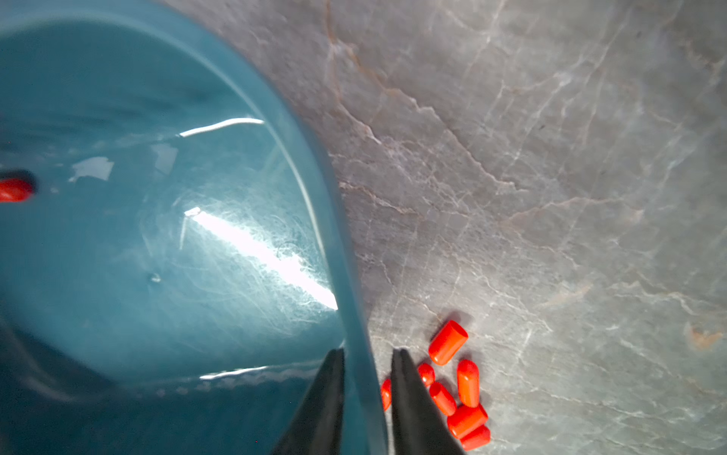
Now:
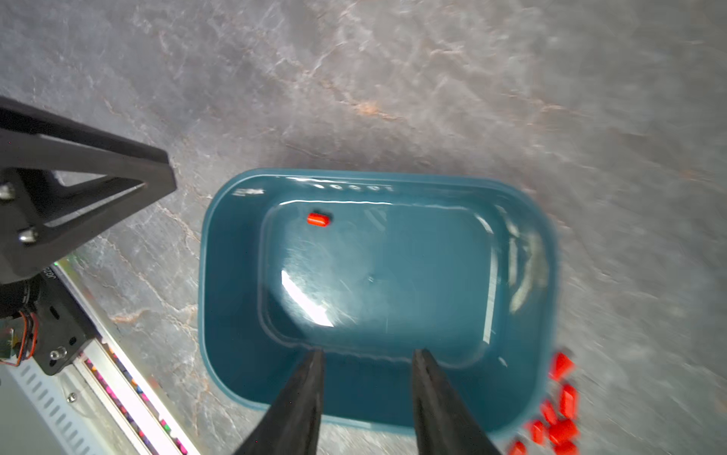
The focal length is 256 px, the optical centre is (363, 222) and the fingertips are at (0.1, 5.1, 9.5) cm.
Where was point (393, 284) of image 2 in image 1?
[187, 278]
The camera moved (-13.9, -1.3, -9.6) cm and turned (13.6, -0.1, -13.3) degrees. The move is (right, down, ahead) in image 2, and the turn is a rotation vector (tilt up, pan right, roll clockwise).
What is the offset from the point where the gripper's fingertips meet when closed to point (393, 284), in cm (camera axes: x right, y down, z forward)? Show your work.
In image 1: (187, 278)
Lens distortion: small
Corrected for the turn = (187, 278) rotated by (-13.6, 0.1, 13.3) degrees = (160, 299)
Shift in x = 160 − 393 = -233 px
Pixels from centre = 160 − 363 = -203 px
Depth = (focal length × move right − pixels from centre × move ahead) / shift = (256 × (-13.9) − (-203) × (-9.6)) / (-233) = (-3558.4 − 1948.8) / (-233) = -5507.2 / (-233) = 23.6 cm
Right of the camera ≈ 2.7 cm
Down from the camera ≈ 5.3 cm
Offset = (right, down, depth) − fingertips = (2.7, 5.3, 23.6) − (0.1, 5.1, 9.5) = (2.6, 0.2, 14.1) cm
Between the fingers? no
